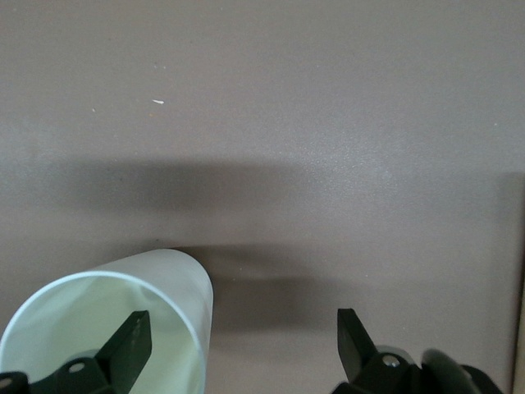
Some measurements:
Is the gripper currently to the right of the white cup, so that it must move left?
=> yes
